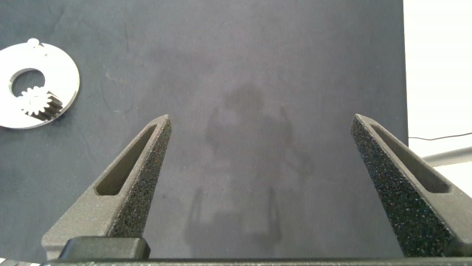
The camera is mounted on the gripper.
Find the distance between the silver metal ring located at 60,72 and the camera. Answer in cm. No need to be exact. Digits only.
36
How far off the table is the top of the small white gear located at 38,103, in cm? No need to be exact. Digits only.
4
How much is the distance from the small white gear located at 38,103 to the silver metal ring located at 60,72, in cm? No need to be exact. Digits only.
7
